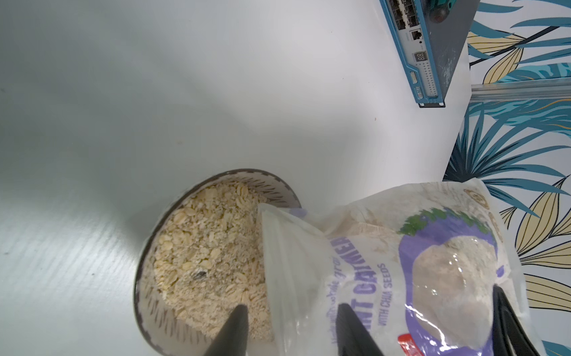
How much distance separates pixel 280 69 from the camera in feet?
0.664

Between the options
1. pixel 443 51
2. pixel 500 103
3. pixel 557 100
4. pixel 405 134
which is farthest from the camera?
pixel 500 103

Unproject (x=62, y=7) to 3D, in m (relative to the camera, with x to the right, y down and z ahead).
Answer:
(-0.108, -0.077, 0.114)

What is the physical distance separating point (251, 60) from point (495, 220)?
0.221 metres

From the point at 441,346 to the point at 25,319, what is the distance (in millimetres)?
230

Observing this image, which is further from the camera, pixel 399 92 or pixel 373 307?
pixel 399 92

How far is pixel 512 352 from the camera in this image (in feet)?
0.448

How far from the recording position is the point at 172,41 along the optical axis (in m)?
0.146

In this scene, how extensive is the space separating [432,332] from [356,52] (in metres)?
0.267

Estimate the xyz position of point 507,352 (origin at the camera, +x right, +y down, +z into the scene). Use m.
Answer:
(0.142, 0.104, 0.136)

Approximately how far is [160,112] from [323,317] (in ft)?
0.486

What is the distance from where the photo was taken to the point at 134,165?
0.144 metres

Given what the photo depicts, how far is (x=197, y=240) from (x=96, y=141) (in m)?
0.077

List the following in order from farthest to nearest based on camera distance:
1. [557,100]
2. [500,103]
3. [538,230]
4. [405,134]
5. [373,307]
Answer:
1. [500,103]
2. [557,100]
3. [538,230]
4. [405,134]
5. [373,307]

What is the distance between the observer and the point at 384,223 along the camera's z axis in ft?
0.451

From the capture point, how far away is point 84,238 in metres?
0.134

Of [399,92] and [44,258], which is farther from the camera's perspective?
[399,92]

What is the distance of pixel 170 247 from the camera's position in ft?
0.444

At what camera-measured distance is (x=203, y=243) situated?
14.2 cm

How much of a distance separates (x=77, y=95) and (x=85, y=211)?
60 mm

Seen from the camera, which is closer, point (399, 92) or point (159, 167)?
point (159, 167)

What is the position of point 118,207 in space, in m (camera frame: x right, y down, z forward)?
(-0.104, 0.017, 0.142)

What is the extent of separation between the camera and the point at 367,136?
0.321 meters
